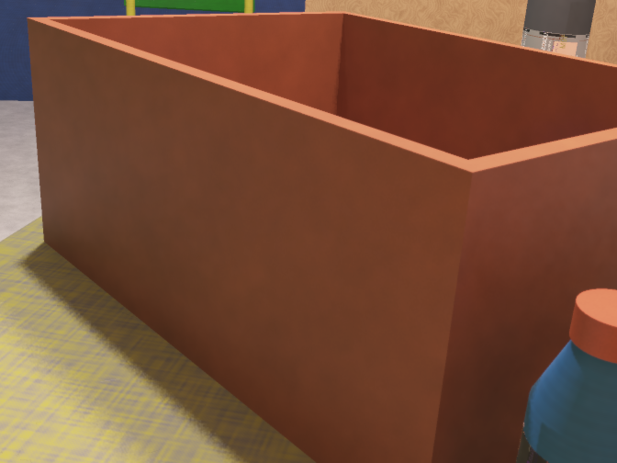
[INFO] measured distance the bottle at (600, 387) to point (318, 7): 141.1 centimeters
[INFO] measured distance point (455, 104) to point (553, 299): 32.6 centimeters
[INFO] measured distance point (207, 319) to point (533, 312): 18.7 centimeters
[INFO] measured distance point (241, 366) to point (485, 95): 31.8 centimeters
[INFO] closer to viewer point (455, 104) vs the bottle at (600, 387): The bottle at (600, 387)
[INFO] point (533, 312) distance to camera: 33.2 centimeters
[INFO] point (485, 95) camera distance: 61.1 centimeters
